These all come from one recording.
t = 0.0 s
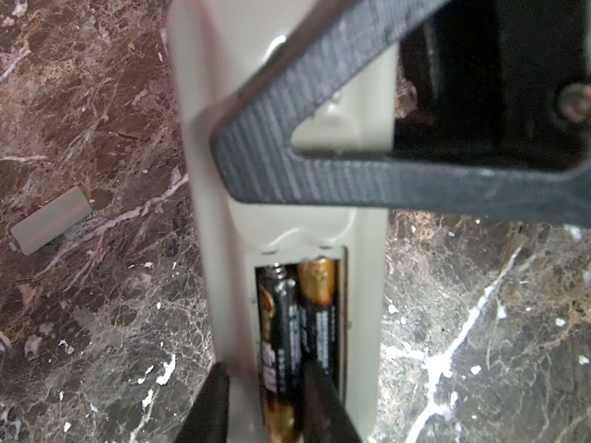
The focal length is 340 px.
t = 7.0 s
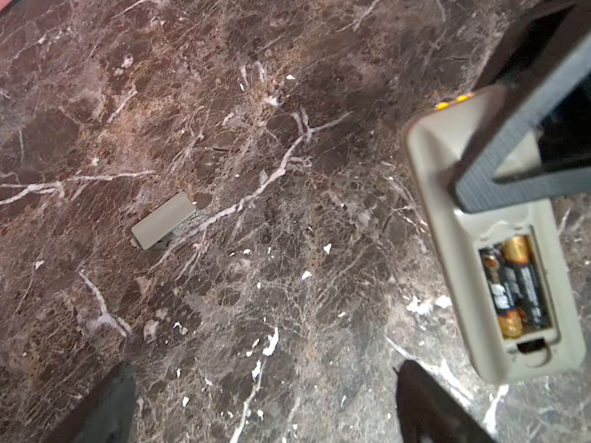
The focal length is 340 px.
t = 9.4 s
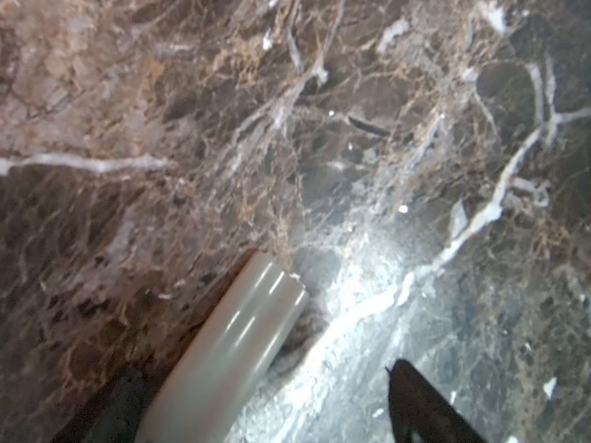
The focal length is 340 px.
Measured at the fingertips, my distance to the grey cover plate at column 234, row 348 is 1 cm.
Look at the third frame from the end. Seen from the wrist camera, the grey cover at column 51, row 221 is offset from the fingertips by 16 cm to the left.
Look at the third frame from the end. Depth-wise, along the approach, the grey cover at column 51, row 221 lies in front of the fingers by 16 cm.
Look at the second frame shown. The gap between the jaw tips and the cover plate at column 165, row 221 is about 23 cm.
